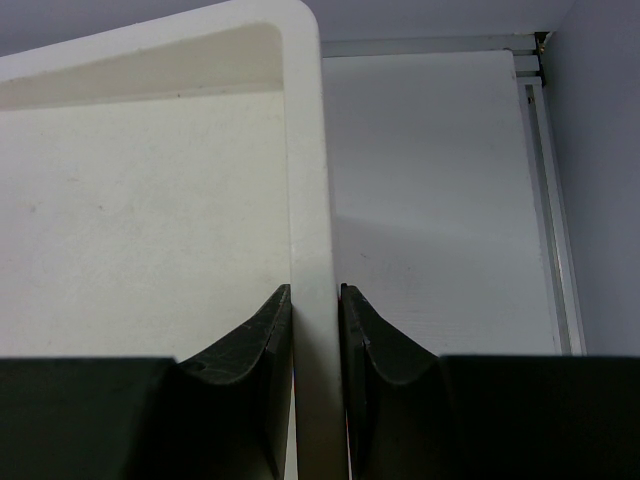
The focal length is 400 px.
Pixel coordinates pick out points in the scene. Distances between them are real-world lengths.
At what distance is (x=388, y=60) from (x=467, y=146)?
13.8 centimetres

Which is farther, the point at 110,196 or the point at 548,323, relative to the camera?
the point at 548,323

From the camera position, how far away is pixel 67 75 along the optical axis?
0.170 metres

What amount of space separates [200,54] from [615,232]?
0.401 m

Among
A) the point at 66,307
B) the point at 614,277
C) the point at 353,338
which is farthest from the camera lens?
the point at 614,277

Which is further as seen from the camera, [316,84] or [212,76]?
[212,76]

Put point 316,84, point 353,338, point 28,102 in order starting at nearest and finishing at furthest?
point 353,338
point 316,84
point 28,102

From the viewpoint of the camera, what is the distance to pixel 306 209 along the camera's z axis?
125mm

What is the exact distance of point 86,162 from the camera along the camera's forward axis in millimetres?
177

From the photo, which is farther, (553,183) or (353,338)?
(553,183)

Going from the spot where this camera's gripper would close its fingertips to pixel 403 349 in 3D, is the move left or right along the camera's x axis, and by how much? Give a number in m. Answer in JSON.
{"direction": "right", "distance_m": 0.018}

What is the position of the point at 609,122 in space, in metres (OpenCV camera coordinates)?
(0.283, -0.112, 0.376)

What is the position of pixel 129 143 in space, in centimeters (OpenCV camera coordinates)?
(-8.4, -4.3, 17.7)

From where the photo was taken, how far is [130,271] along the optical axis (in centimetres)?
16.3

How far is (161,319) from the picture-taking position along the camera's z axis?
0.517ft

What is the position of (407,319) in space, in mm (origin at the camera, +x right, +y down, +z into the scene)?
(89, 79, 385)

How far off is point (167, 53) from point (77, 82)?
0.048 metres

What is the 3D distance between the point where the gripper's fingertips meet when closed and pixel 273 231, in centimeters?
3.1

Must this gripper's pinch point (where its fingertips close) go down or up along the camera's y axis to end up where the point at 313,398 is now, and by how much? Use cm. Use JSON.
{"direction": "down", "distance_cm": 2.5}

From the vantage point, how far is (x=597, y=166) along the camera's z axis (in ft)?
1.292

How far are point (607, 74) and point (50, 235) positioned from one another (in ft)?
1.554

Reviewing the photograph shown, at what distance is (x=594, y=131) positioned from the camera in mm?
397

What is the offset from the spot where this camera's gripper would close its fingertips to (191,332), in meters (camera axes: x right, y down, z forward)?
(-0.049, 0.016, 0.006)

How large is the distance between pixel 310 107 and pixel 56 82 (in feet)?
0.405

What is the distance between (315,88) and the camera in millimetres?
134

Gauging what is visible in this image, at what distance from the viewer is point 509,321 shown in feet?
1.242

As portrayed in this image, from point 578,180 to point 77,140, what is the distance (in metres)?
0.463
